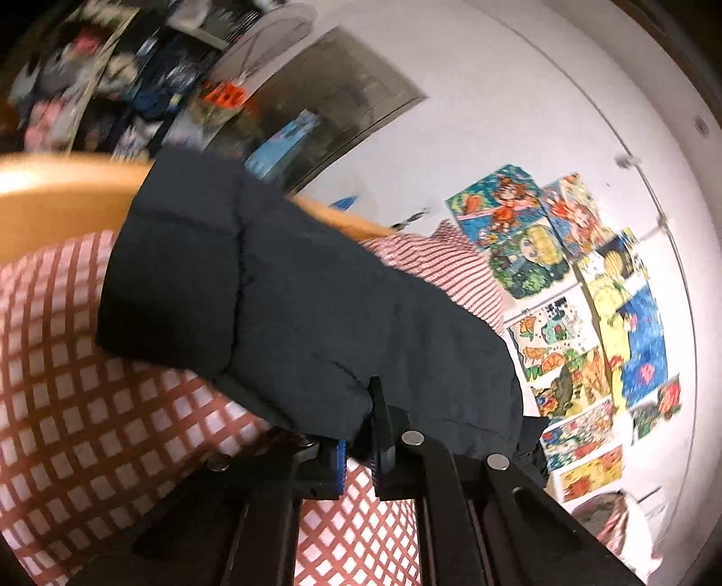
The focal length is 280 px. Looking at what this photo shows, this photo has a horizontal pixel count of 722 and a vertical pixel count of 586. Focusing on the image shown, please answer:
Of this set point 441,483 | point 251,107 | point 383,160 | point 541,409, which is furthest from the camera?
point 251,107

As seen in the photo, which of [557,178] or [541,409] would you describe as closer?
[557,178]

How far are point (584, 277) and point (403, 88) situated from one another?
3.884 feet

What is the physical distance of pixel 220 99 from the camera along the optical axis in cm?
136.4

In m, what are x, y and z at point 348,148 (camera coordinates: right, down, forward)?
(-0.042, -0.799, 1.169)

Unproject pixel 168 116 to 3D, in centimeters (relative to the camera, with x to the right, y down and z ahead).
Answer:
(-121.0, -126.6, 112.7)

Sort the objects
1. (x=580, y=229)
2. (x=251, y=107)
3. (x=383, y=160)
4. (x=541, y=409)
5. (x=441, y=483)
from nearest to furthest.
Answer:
(x=441, y=483), (x=580, y=229), (x=541, y=409), (x=383, y=160), (x=251, y=107)

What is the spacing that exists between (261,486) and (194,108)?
2170mm

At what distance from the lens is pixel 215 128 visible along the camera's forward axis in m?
1.46

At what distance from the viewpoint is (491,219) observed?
3.137ft

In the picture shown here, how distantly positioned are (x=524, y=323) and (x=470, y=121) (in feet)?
2.92

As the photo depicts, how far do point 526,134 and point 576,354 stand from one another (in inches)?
36.90

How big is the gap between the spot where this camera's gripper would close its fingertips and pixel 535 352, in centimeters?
108.2

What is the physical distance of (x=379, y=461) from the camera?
0.08m

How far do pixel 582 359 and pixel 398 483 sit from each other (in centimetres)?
120.0

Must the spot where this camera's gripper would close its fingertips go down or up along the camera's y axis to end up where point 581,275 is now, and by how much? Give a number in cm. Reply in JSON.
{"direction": "up", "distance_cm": 18.6}

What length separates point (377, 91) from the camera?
42.06 inches

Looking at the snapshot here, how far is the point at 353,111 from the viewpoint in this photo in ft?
3.73

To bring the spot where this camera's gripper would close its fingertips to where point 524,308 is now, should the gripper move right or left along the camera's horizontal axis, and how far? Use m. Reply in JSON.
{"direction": "right", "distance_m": 0.648}

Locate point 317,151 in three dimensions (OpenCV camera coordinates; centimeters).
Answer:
(-20.7, -83.5, 124.5)

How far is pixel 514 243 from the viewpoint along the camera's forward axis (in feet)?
3.05

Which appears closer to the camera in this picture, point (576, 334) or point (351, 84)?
point (576, 334)

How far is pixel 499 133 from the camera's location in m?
0.88

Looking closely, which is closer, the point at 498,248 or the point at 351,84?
the point at 498,248

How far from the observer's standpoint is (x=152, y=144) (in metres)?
1.16

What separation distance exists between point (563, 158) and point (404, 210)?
29.86 inches

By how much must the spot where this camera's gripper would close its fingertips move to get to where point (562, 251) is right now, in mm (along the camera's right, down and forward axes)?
(797, -277, 716)
